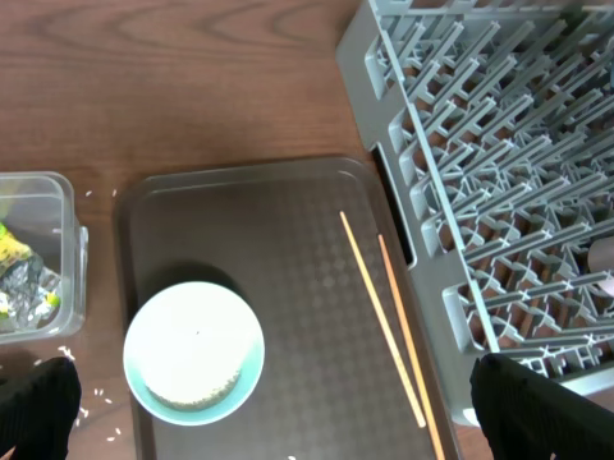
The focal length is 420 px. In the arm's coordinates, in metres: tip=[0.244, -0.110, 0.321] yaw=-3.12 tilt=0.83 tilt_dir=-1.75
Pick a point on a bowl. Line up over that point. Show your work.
Bowl: at (159, 321)
Going straight down, the gripper lands at: (203, 379)
Offset right in the picture ≈ -0.044 m
Offset up in the picture ≈ 0.049 m
Picture right, in the arm's axes = (cos(yaw), sin(yaw)) = (cos(-3.12), sin(-3.12)) = (-1.000, -0.022)
Picture up, in the arm's axes = (-sin(yaw), cos(yaw)) = (0.022, -1.000)
Move = offset right · picture right + offset up · picture up = -0.044 · (-1.000, -0.022) + 0.049 · (0.022, -1.000) = (0.045, -0.048) m
New position = tip + move = (0.244, -0.110) + (0.045, -0.048) = (0.289, -0.158) m
Length of the move = √(0.045² + (-0.048)²) = 0.066 m
Lined up already (within 0.02 m)? 0.066 ≥ 0.02, so no
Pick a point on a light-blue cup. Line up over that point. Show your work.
Light-blue cup: at (206, 415)
Going straight down, the gripper lands at: (203, 379)
Offset right in the picture ≈ 0.003 m
Offset up in the picture ≈ -0.030 m
Picture right, in the arm's axes = (cos(yaw), sin(yaw)) = (cos(-3.12), sin(-3.12)) = (-1.000, -0.022)
Picture up, in the arm's axes = (-sin(yaw), cos(yaw)) = (0.022, -1.000)
Move = offset right · picture right + offset up · picture up = 0.003 · (-1.000, -0.022) + (-0.030) · (0.022, -1.000) = (-0.004, 0.030) m
New position = tip + move = (0.244, -0.110) + (-0.004, 0.030) = (0.240, -0.080) m
Length of the move = √((-0.004)² + 0.030²) = 0.030 m
Lined up already (within 0.02 m)? 0.030 ≥ 0.02, so no
